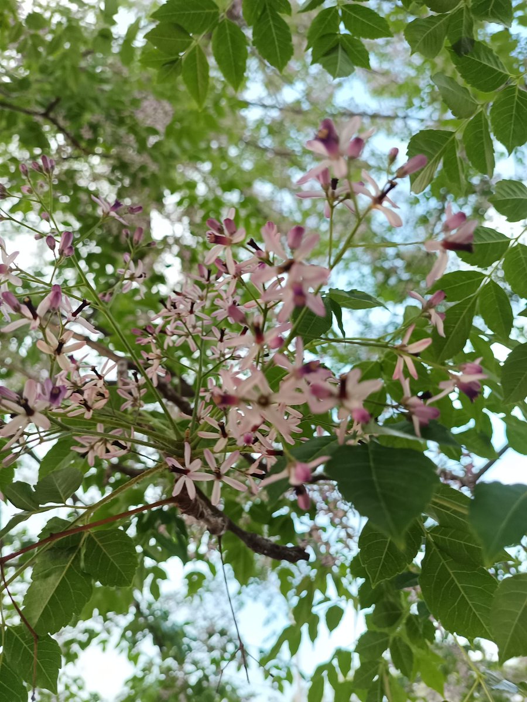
How wide is the small green leaflet at 384,484 from the gripper's point of view, in cm?
Answer: around 2.2 cm
Hey, which is nearer the camera, the small green leaflet at 384,484 or the pink flower at 450,241?
Answer: the small green leaflet
The pink flower at 450,241 — real length, in cm?
Answer: around 1.9 cm
